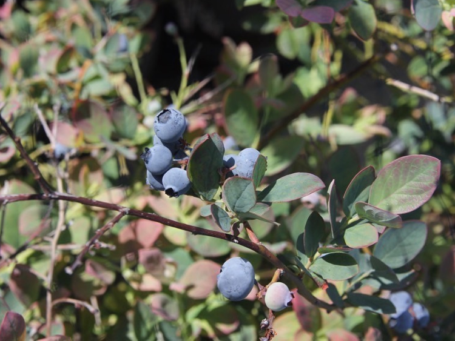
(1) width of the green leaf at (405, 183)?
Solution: 2 cm
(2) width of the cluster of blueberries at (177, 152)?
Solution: 4 cm
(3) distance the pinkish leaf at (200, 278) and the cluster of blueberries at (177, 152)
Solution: 8 cm
